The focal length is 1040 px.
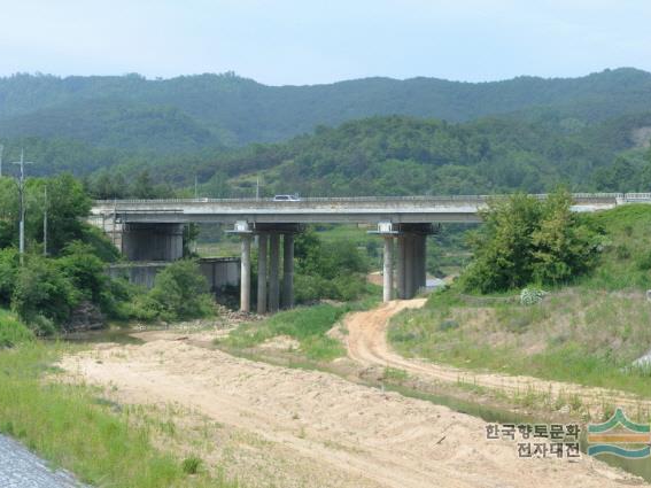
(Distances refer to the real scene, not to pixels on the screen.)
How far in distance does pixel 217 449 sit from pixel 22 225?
5248 centimetres

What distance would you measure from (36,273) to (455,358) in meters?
32.4

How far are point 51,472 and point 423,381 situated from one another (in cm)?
2205

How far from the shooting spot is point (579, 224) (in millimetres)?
59217

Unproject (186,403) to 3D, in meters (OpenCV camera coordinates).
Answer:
(-4.73, 5.44, 35.51)

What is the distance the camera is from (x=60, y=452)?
80.3 feet

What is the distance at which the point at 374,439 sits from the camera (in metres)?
30.0

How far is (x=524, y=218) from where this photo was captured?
5739cm

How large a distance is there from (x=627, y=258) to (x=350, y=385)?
75.1 feet

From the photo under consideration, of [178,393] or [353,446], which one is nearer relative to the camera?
[353,446]

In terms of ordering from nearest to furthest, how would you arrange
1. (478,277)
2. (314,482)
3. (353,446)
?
1. (314,482)
2. (353,446)
3. (478,277)

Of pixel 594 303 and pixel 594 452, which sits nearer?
pixel 594 452

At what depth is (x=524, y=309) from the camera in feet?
162

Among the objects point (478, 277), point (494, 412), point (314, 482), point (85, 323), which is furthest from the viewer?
point (85, 323)

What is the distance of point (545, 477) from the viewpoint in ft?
82.7

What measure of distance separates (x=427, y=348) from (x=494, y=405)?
12622mm

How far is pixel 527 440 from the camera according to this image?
1129 inches

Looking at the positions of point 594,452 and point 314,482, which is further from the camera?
point 594,452

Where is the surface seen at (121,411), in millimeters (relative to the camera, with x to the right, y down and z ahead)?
(-6269, 5142, 31954)

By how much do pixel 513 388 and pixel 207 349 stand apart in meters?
19.0

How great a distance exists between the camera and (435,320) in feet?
175

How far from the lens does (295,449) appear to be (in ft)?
92.9

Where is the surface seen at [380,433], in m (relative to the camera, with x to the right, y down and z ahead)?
(1.61, 5.54, 30.57)
